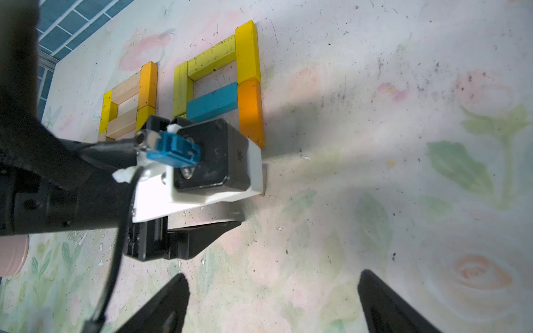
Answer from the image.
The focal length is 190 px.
[request] How far are the fingers' ends from the yellow block at column 219, row 56 (meters)?
[reply] 0.293
[request] Tell me whether the teal block at column 215, row 103 sits left of the fingers. (Y/N)
[reply] Y
[request] Alignment to the orange plank at column 248, row 89, two components please: lateral and vertical. Give it in meters. Positive means right and up.
[reply] (-0.028, 0.069)
